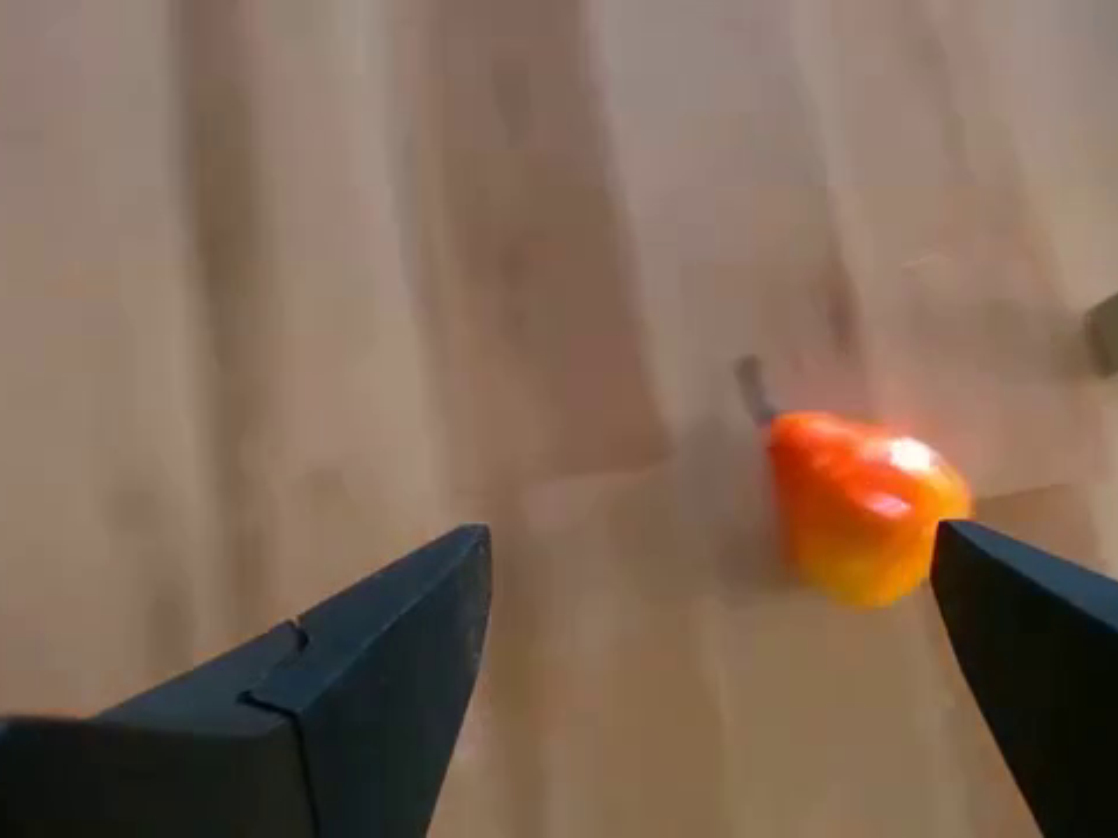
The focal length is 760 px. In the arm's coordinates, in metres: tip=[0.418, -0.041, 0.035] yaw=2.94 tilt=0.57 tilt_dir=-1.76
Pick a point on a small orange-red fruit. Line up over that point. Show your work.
Small orange-red fruit: at (862, 510)
Spot straight below the gripper: (711, 553)
Gap right in the picture ≈ 0.022 m
Gap up in the picture ≈ 0.006 m
Picture right, in the arm's axes = (cos(yaw), sin(yaw)) = (cos(2.94), sin(2.94)) = (-0.980, 0.200)
Picture up, in the arm's axes = (-sin(yaw), cos(yaw)) = (-0.200, -0.980)
Move = gap right · picture right + gap up · picture up = 0.022 · (-0.980, 0.200) + 0.006 · (-0.200, -0.980) = (-0.023, -0.001) m
Goal = tip + move = (0.418, -0.041) + (-0.023, -0.001) = (0.395, -0.042) m
Length of the move = √((-0.023)² + (-0.001)²) = 0.023 m
Lined up before the move (within 0.02 m)? 0.023 ≥ 0.02, so no
